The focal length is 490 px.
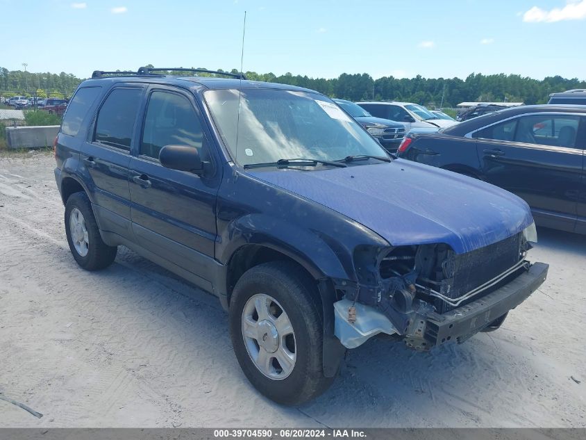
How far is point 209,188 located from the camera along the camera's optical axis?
133 inches

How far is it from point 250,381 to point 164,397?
0.56 m

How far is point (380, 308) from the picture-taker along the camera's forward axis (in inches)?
101

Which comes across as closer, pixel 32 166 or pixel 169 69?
pixel 169 69

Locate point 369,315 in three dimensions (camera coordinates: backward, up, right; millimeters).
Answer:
(-2572, -505, 401)

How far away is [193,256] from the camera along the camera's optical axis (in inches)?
143

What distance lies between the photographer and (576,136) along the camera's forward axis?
20.0 feet

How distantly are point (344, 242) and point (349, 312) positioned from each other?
37cm

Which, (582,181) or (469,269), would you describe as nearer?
(469,269)

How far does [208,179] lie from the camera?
3.39 metres

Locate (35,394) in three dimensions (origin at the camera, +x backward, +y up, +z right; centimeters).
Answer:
(-316, -113, -167)

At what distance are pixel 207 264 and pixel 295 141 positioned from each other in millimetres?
1130

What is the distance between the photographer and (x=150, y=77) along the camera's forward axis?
4524mm

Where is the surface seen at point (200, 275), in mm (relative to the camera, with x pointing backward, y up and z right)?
(-3631, -413, -690)

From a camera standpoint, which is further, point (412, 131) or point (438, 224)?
point (412, 131)

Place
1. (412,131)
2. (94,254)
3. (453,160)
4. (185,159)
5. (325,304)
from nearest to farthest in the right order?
(325,304)
(185,159)
(94,254)
(453,160)
(412,131)

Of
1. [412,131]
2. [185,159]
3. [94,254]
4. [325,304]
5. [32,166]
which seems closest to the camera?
[325,304]

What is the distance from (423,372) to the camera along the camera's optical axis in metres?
3.48

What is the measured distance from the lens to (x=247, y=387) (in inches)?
128

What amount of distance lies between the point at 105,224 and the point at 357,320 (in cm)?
311

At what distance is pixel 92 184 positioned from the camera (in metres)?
4.78

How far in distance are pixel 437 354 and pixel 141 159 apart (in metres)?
2.83

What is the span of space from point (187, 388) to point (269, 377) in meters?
0.60
